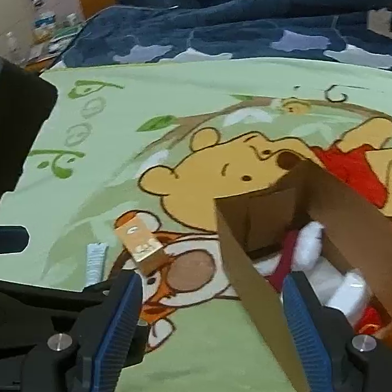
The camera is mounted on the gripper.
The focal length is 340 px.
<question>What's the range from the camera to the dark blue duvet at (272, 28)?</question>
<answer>113.8cm</answer>
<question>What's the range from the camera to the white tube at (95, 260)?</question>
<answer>54.6cm</answer>
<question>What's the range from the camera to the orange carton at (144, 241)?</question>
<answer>51.7cm</answer>
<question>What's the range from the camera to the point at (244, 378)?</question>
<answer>38.9cm</answer>
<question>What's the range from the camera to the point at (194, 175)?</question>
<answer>65.5cm</answer>
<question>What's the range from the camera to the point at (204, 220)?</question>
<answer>57.8cm</answer>
